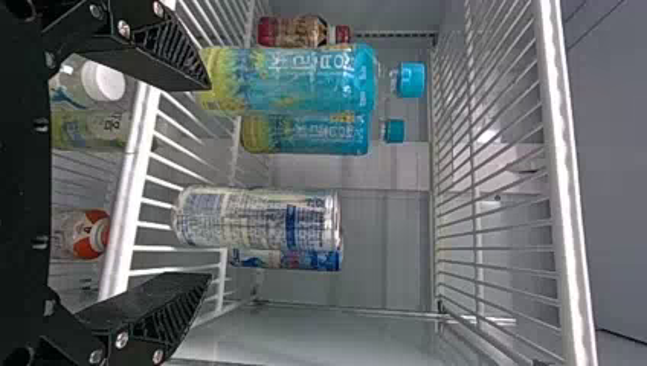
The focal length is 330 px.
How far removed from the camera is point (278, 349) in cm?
28.3

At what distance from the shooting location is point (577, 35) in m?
0.48

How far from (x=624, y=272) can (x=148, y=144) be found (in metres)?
0.52

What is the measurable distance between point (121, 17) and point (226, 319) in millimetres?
353

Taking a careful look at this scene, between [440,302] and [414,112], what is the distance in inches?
12.54

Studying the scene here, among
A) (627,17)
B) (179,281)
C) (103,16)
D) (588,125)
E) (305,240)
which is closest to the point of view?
(103,16)

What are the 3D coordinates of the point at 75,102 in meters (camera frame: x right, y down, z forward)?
(-0.257, -0.080, 0.333)

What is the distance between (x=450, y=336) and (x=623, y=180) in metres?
0.28

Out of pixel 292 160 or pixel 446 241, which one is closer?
pixel 446 241

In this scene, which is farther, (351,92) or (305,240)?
(351,92)

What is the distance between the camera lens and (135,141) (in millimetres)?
227

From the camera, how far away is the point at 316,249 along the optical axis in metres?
0.26

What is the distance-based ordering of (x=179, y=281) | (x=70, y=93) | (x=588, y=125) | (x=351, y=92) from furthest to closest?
(x=588, y=125), (x=70, y=93), (x=351, y=92), (x=179, y=281)

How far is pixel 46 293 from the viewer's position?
0.264 feet

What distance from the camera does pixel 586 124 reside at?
0.46 m

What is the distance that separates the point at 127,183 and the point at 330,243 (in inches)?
5.87

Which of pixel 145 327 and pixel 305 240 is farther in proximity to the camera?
pixel 305 240

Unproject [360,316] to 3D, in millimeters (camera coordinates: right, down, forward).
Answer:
(45, 190, 466)

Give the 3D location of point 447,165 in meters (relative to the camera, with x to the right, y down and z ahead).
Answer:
(0.173, -0.023, 0.481)

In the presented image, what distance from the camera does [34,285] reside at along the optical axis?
0.08 m

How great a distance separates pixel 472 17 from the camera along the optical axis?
391 mm

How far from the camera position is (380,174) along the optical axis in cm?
55.1

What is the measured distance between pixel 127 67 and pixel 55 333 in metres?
0.10
